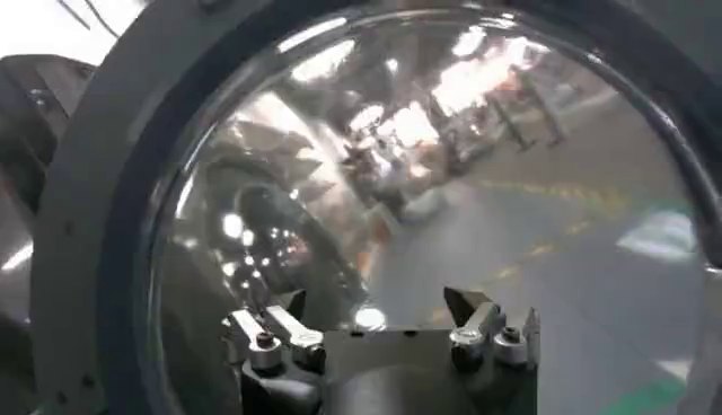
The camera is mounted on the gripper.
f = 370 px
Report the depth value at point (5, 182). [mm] That's 349 mm.
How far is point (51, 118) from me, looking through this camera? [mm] Approximately 454 mm.
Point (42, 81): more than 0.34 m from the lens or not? yes
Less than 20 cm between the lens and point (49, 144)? no
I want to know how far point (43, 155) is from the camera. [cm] It's about 43 cm away.
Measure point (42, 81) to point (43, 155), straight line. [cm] Somewhere around 10 cm.
